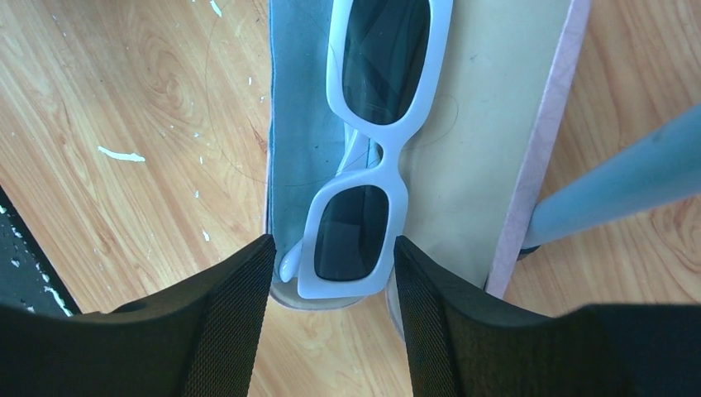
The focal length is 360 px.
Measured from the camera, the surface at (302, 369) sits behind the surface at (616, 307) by 19.1 cm.
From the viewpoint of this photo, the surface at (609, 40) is 13.9 cm away.
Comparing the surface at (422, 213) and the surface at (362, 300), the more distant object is the surface at (362, 300).
